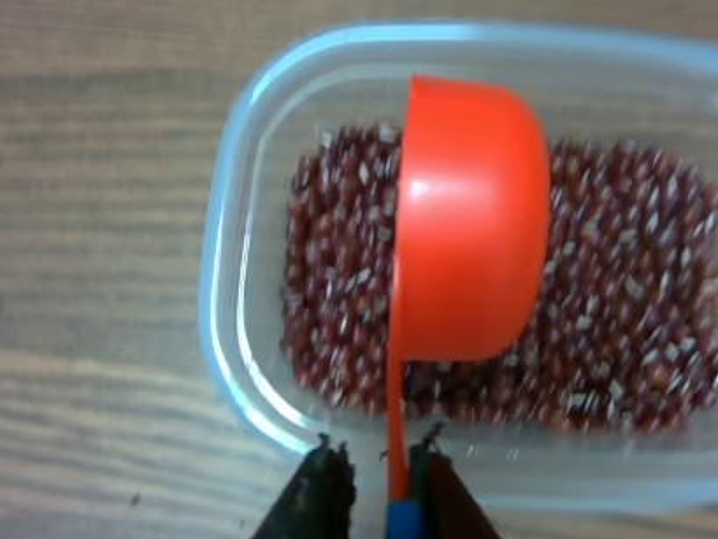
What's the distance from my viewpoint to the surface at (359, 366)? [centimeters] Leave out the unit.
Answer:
16.5
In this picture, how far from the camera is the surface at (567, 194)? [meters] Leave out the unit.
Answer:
0.177
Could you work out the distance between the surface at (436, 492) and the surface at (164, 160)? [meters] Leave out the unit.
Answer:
0.186
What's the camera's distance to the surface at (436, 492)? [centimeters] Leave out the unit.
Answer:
7.5
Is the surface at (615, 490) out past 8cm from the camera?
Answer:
Yes
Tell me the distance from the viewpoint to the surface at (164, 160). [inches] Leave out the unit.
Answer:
8.8
